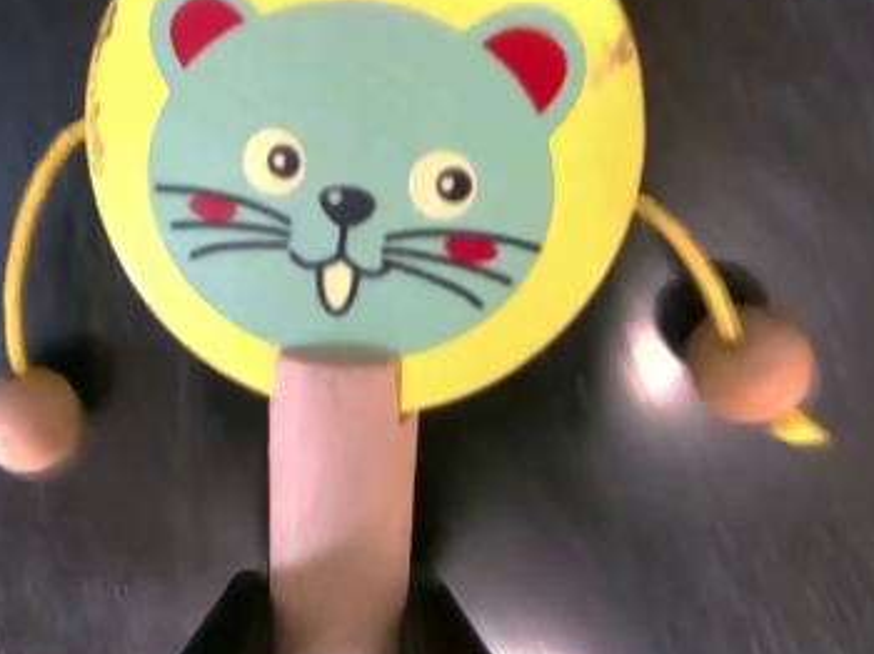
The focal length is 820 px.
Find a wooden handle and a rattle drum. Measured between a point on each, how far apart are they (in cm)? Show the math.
Wooden handle: at (335, 507), depth ≈ 7.4 cm
Rattle drum: at (368, 138), depth ≈ 6.4 cm
Gap across the image ≈ 3.1 cm
Depth gap = 7.4 − 6.4 = 1.0 cm
Distance = √(gap across the image² + depth gap²) = √(3.1² + 1.0²) = 3.3 cm
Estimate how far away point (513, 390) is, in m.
0.090
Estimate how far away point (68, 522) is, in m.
0.101
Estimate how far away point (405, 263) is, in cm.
6.7
